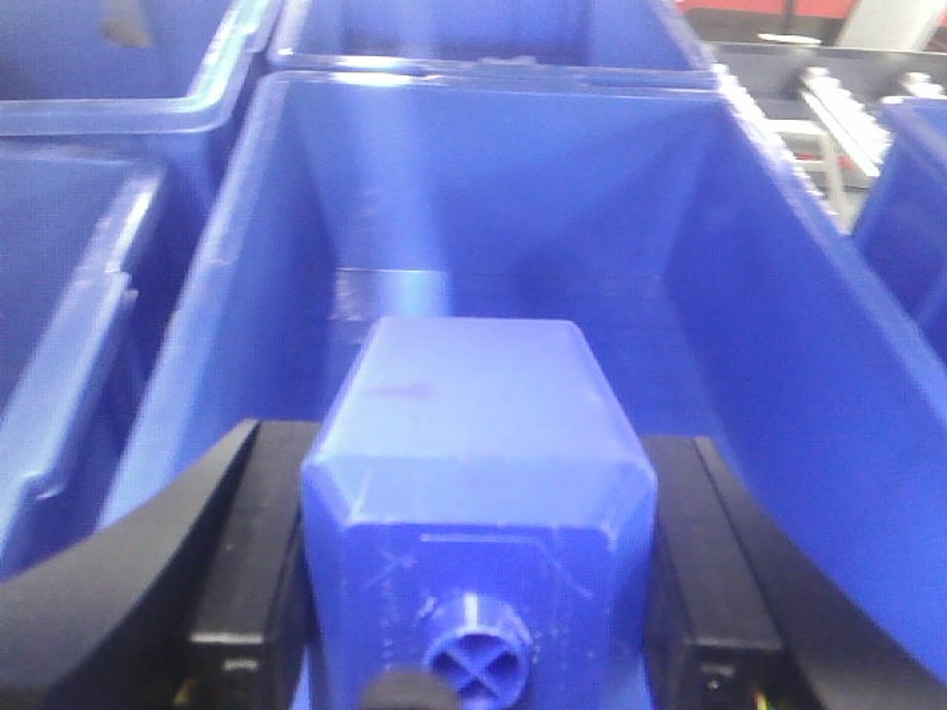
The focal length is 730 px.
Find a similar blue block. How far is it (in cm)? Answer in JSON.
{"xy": [474, 429], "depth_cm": 9.3}
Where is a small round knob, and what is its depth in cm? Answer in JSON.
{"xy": [477, 657], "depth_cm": 8.2}
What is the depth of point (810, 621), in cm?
7.3
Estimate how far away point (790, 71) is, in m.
1.051
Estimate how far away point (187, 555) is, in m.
0.081
